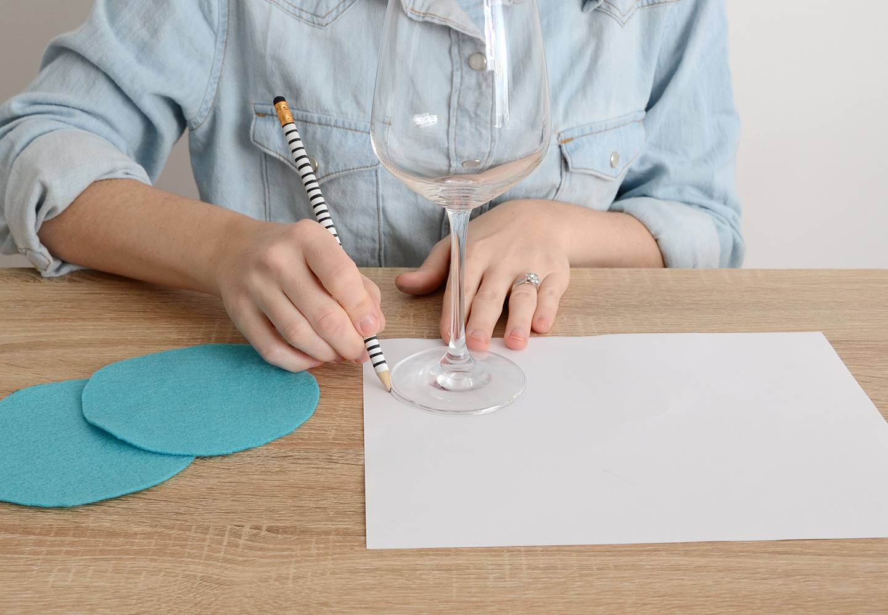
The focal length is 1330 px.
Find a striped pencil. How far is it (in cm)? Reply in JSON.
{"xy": [322, 215], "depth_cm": 80.7}
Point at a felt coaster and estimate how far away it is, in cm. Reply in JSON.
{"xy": [199, 399], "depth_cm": 73.6}
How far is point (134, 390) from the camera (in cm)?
74.0
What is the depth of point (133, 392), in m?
0.74
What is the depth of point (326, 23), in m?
0.99
